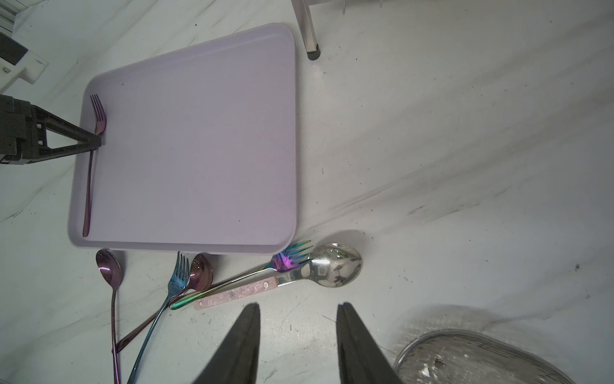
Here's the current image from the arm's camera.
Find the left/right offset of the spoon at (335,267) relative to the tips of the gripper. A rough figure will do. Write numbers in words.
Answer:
right three centimetres
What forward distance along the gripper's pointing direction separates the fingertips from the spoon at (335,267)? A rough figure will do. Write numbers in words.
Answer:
nine centimetres
